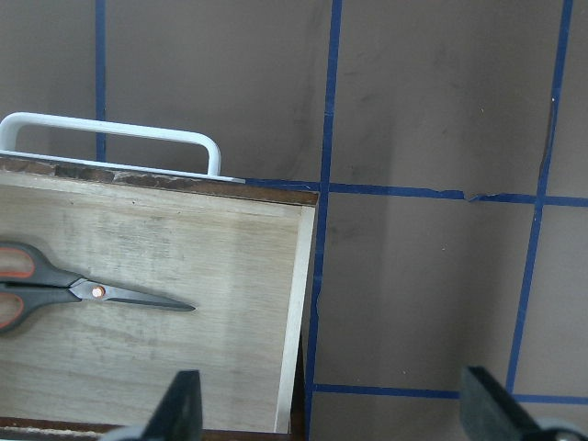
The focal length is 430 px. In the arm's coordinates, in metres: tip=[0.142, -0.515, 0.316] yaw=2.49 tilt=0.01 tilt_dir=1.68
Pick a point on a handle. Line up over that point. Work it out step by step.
Handle: at (11, 124)
Going straight down, the gripper lands at: (307, 242)
Offset right in the picture ≈ -0.219 m
Offset up in the picture ≈ 0.117 m
Picture right, in the arm's axes = (cos(yaw), sin(yaw)) = (cos(2.49), sin(2.49)) = (-0.795, 0.606)
Picture up, in the arm's axes = (-sin(yaw), cos(yaw)) = (-0.606, -0.795)
Move = offset right × picture right + offset up × picture up = -0.219 × (-0.795, 0.606) + 0.117 × (-0.606, -0.795) = (0.103, -0.226) m
Target = tip + move = (0.142, -0.515) + (0.103, -0.226) = (0.245, -0.741) m
Distance to move = √(0.103² + (-0.226)²) = 0.248 m
Lined up before the move (within 0.02 m)? 0.248 ≥ 0.02, so no
